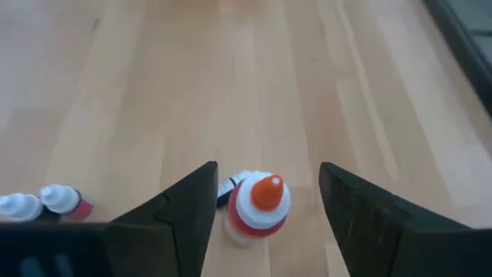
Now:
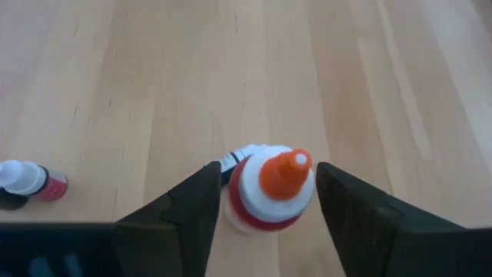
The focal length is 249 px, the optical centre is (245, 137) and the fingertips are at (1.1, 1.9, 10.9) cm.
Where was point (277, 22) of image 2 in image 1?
[268, 66]
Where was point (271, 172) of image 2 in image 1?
[259, 190]
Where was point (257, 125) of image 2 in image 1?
[251, 154]
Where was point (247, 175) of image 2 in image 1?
[242, 193]
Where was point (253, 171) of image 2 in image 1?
[246, 190]
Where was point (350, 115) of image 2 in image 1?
[330, 145]
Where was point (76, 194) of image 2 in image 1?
[99, 214]
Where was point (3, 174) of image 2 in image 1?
[50, 196]
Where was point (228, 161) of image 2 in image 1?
[227, 185]
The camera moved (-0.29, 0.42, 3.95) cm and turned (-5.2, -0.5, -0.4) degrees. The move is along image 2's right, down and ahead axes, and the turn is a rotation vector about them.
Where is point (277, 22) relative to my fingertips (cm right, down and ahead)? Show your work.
Match in image 1: (268, 66)
Lens distortion: small
Corrected for the turn = (268, 66) rotated by (5.2, 0.5, 0.4) degrees = (272, 41)
Shift in y = 41 - 22 = 19 px
Pixels from centre = 41 - 137 = -96 px
Depth = (focal length · move down - pixels from centre · move ahead) / shift = (249 · 0.42 - (-96) · 3.95) / 19 = (104.58 - (-379.2)) / 19 = 483.78 / 19 = 25.5 cm
Right of the camera = (x - centre x) · depth / focal length = (277 - 245) · 25.5 / 249 = 3.3 cm
Down from the camera = (y - centre y) · depth / focal length = (22 - 137) · 25.5 / 249 = -11.8 cm
From the fingertips = (right, down, depth) - fingertips = (3.3, -11.8, 25.5) - (1.1, 1.9, 10.9) = (2.2, -13.7, 14.6) cm
Between the fingers? no
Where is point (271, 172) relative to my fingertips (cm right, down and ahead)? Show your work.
Match in image 1: (259, 190)
Lens distortion: small, but the parallax is too slight for a reliable depth
Estimated depth ≈ 7.7 cm
Right of the camera = (x - centre x) · depth / focal length = (271 - 245) · 7.7 / 249 = 0.8 cm
Down from the camera = (y - centre y) · depth / focal length = (172 - 137) · 7.7 / 249 = 1.1 cm
From the fingertips = (right, down, depth) - fingertips = (0.8, 1.1, 7.7) - (1.1, 1.9, 10.9) = (-0.3, -0.8, -3.2) cm
Between the fingers? no
